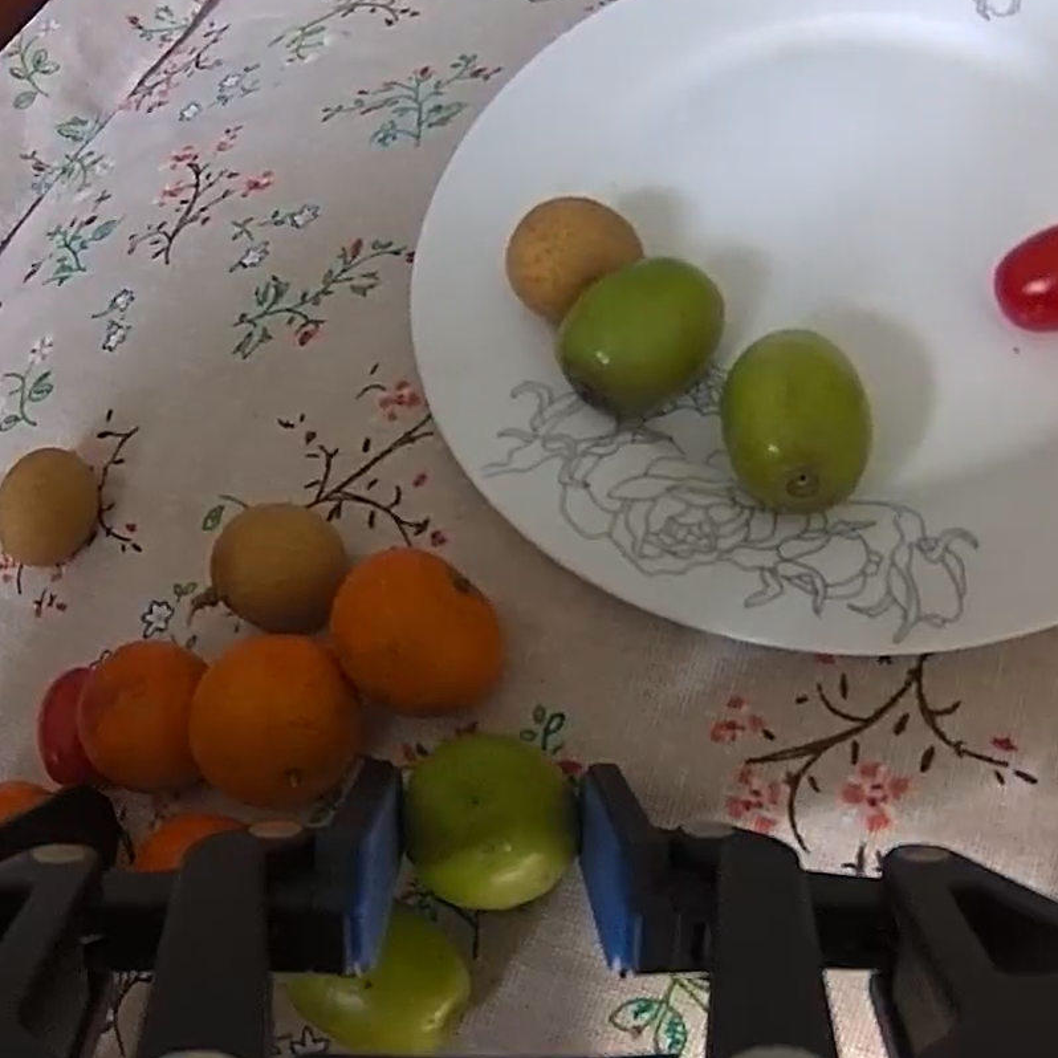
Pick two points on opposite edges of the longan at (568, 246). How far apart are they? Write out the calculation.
Physical span ≈ 2.7 cm
Edge pixels: (513, 290), (614, 210)
Span in the image = sqrt((614 - 513)^2 + (290 - 210)^2) = 129 px
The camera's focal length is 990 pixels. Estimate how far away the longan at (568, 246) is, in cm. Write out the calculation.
Depth = focal length * physical span / span in the image = 990 * 2.7 / 129 = 20.7 cm
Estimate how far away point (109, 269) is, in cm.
29.3
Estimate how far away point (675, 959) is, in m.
0.096
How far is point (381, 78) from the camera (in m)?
0.298
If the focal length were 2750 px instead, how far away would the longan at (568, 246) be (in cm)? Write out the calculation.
Depth = focal length * physical span / span in the image = 2750 * 2.7 / 129 = 57.6 cm
